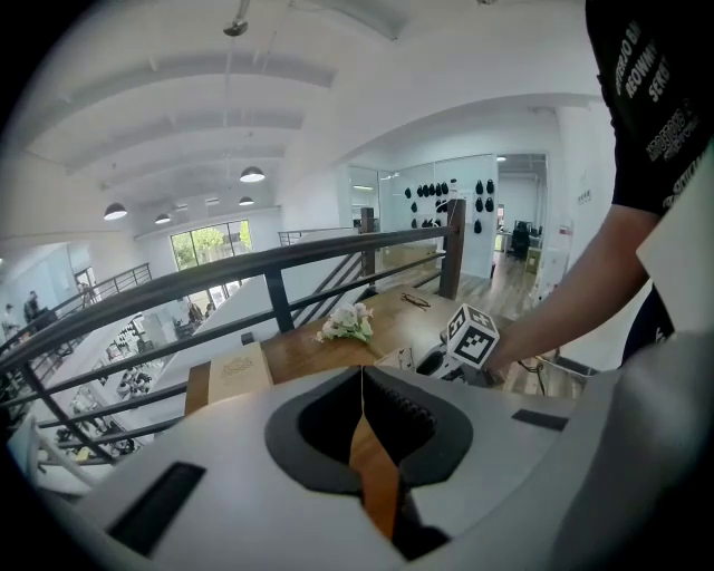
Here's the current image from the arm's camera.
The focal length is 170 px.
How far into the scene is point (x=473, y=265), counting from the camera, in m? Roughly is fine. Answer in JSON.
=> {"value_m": 3.1}
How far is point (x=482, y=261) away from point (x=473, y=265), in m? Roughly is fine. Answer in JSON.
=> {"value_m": 0.2}
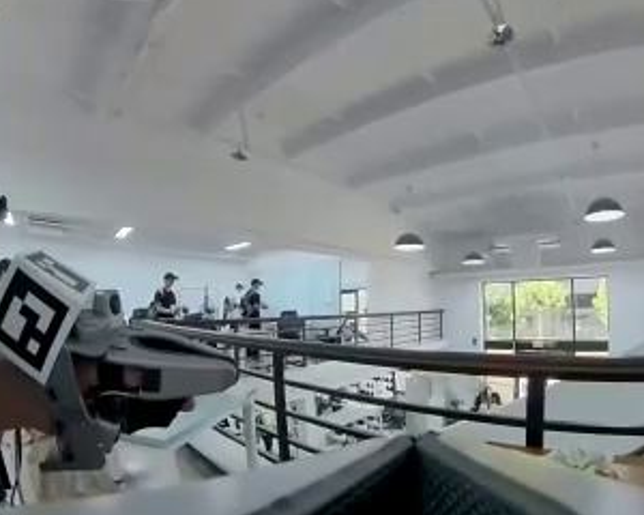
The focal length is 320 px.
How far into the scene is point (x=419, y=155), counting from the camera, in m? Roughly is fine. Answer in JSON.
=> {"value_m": 5.1}
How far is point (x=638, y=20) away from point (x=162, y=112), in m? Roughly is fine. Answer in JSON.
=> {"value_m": 5.5}
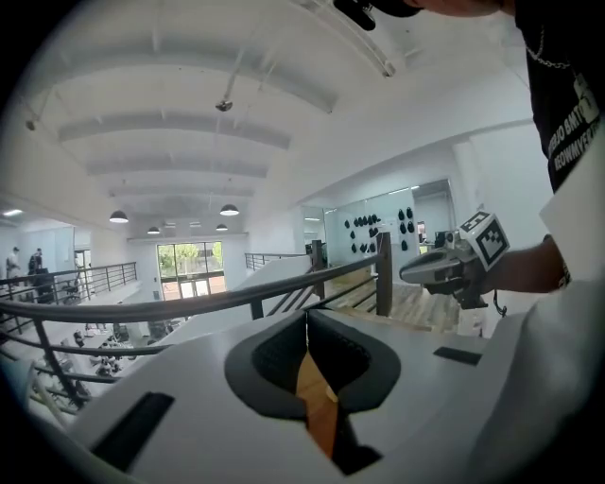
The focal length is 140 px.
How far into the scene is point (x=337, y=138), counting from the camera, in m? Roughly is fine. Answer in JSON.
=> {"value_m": 2.1}
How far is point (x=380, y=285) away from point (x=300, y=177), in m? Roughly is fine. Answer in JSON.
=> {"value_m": 2.6}
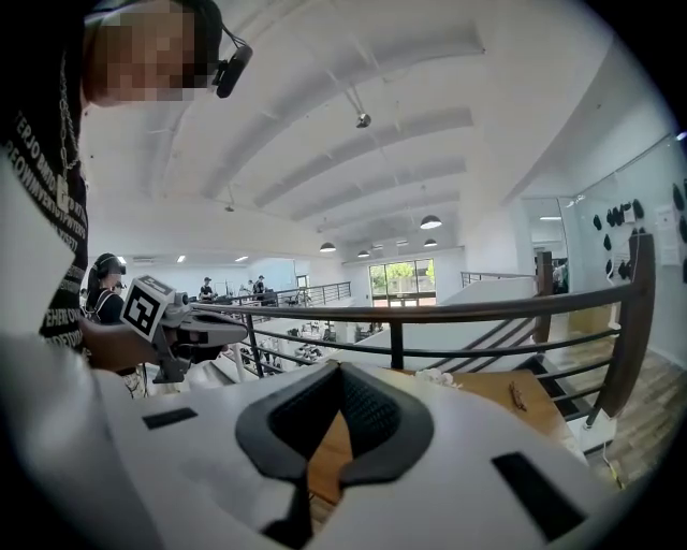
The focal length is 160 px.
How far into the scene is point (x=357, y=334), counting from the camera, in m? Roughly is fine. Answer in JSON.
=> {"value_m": 8.4}
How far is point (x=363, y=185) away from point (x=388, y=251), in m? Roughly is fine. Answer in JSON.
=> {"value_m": 2.9}
